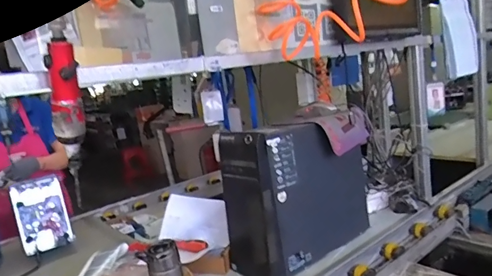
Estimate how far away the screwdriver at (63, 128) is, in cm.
55.7
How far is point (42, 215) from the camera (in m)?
1.335
